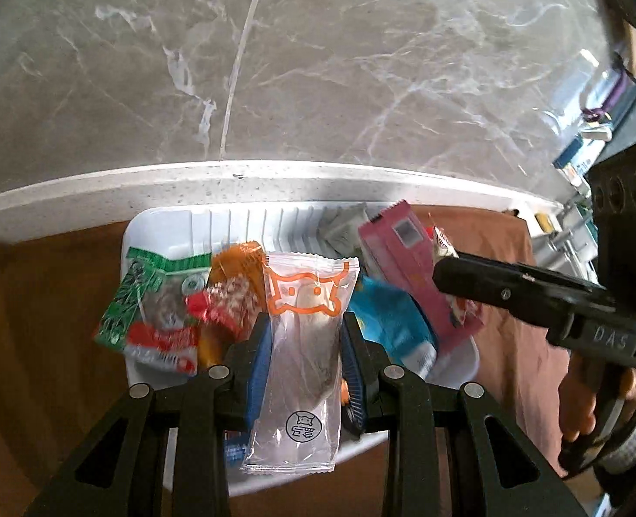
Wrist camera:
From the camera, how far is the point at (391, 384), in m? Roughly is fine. 0.07 m
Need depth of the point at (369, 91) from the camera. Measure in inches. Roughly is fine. 7 in
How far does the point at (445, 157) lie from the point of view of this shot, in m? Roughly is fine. 0.29 m
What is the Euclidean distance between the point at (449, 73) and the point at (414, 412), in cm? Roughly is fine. 24 cm
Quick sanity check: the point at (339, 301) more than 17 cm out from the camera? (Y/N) N
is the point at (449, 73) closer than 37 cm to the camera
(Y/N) Y
